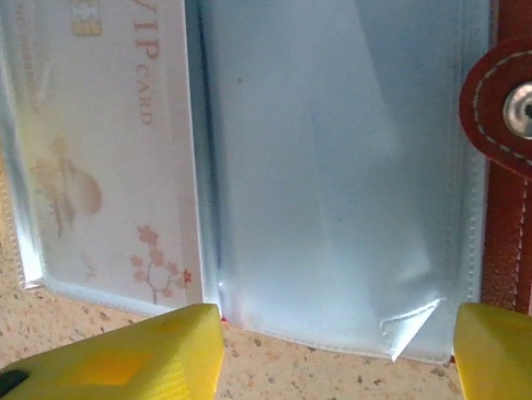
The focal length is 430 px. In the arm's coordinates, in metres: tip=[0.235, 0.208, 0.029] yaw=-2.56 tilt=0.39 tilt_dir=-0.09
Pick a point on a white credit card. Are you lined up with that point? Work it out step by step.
White credit card: pixel (94, 29)
Spot straight below the gripper: (343, 313)
Error right in the picture ≈ -0.059 m
Error up in the picture ≈ 0.064 m
Picture right, in the arm's axes = (cos(yaw), sin(yaw)) = (cos(-2.56), sin(-2.56)) = (-0.836, -0.549)
Picture up, in the arm's axes = (-sin(yaw), cos(yaw)) = (0.549, -0.836)
Move = error right × picture right + error up × picture up = -0.059 × (-0.836, -0.549) + 0.064 × (0.549, -0.836) = (0.084, -0.021) m
Goal = tip + move = (0.235, 0.208) + (0.084, -0.021) = (0.319, 0.187) m
Distance to move = √(0.084² + (-0.021)²) = 0.087 m
Lined up (within 0.02 m)? 0.087 ≥ 0.02, so no
